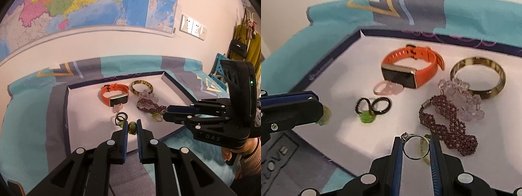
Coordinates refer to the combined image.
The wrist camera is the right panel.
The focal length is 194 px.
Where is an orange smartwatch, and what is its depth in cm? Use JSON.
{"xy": [410, 72], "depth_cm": 19.6}
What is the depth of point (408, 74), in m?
0.20
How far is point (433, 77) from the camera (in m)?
0.22
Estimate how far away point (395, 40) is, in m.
0.27
